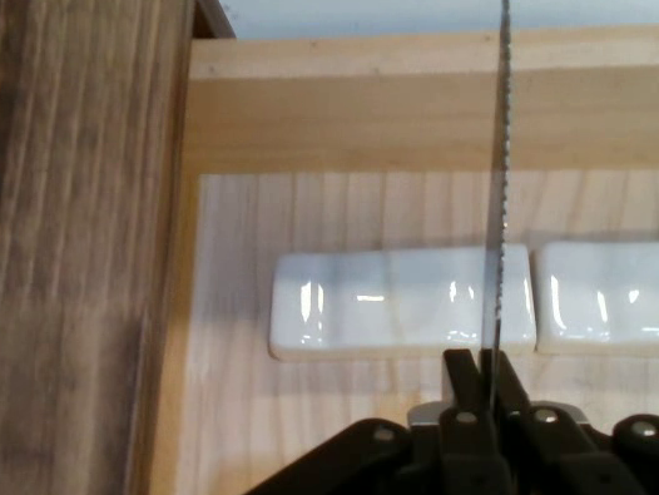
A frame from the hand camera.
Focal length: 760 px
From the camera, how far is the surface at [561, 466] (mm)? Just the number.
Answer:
113
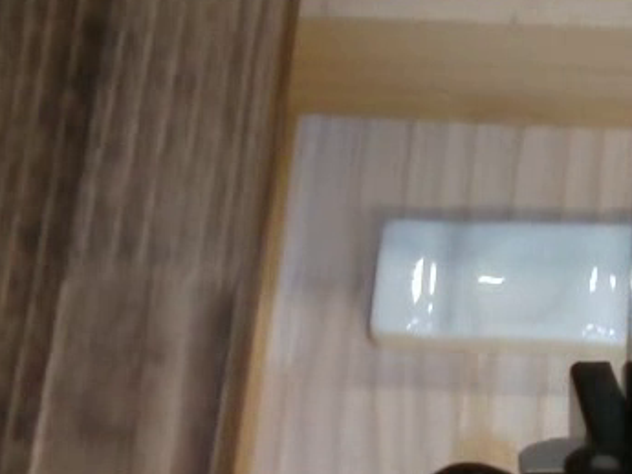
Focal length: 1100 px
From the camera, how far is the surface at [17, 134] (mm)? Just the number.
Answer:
320
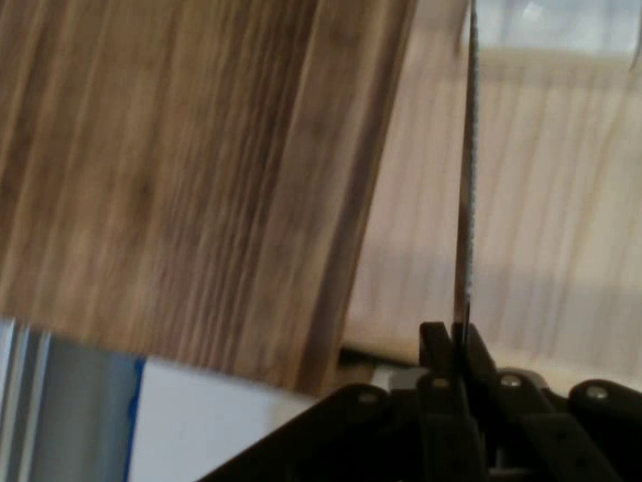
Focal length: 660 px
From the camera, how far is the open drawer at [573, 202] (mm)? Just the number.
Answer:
417
